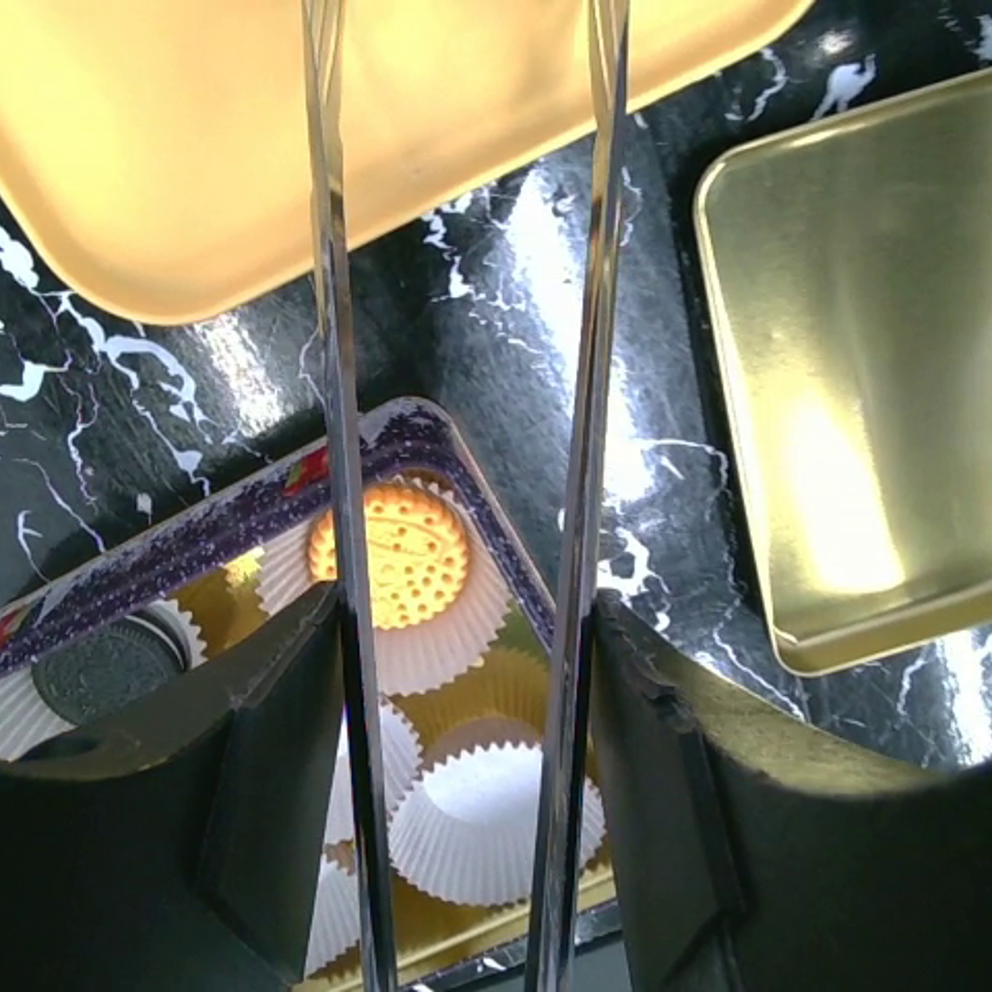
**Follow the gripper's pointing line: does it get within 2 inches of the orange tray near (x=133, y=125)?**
no

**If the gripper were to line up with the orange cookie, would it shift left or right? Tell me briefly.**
It's left for the orange cookie.

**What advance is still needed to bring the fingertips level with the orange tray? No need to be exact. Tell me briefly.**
About 5 inches, forward only.

